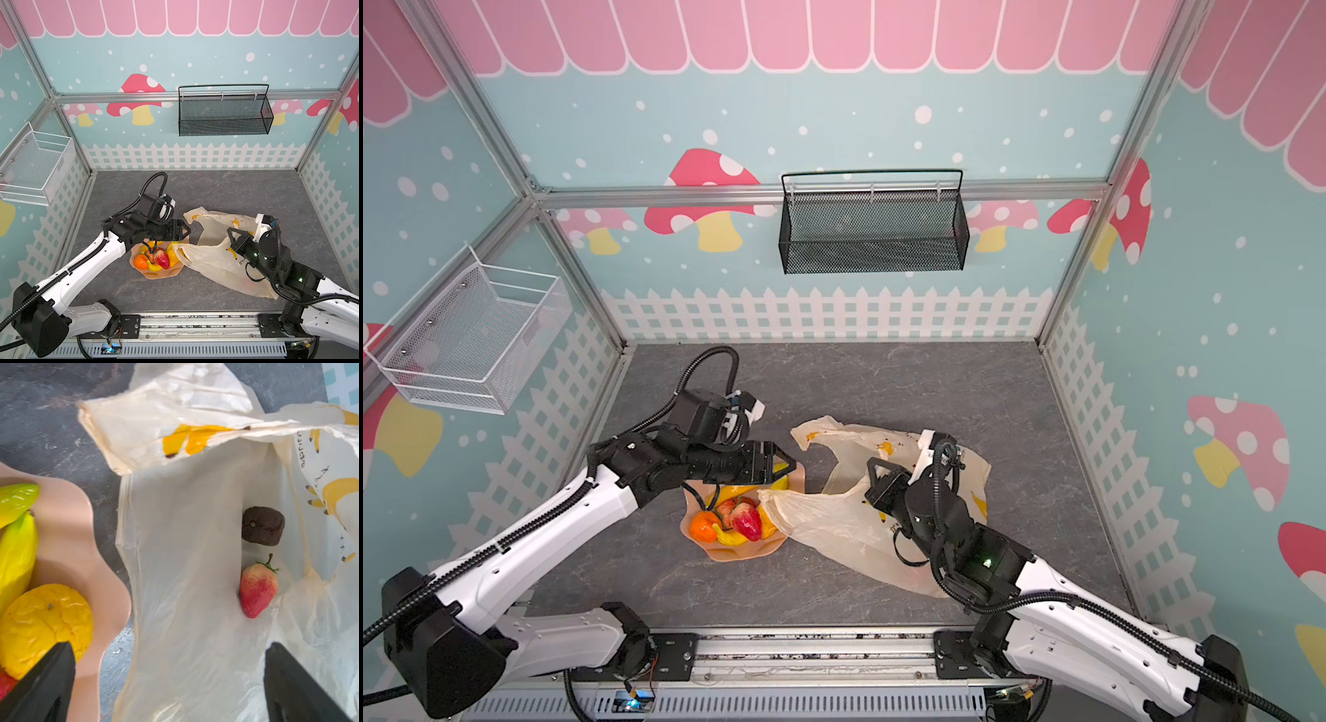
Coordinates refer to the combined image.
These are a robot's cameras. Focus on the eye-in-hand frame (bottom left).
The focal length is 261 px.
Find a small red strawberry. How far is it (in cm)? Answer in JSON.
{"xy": [259, 586], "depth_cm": 35.8}
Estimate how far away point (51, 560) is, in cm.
22.9
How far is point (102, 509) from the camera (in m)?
0.284
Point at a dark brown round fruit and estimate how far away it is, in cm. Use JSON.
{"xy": [264, 525], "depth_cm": 37.5}
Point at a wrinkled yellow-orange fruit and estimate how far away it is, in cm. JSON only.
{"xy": [46, 628], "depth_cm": 17.6}
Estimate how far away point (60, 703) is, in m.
0.085
